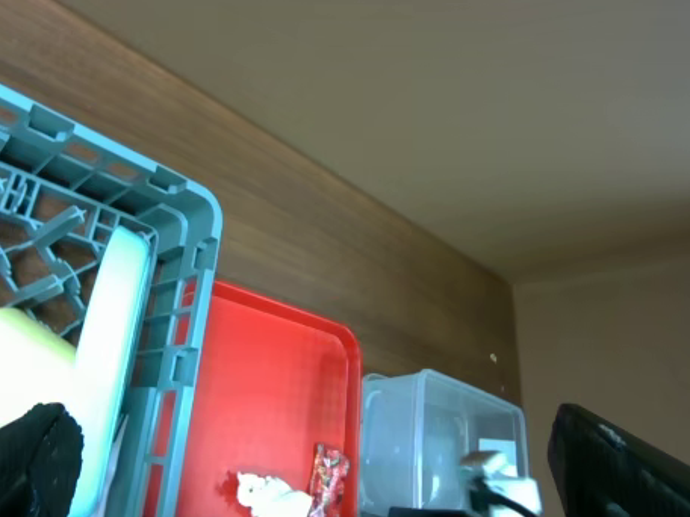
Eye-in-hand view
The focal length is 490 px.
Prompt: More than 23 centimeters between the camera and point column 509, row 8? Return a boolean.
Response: true

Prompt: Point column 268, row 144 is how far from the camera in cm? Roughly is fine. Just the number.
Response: 62

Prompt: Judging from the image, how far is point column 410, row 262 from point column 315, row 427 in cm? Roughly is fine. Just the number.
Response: 35

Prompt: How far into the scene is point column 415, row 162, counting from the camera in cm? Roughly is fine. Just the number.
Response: 68

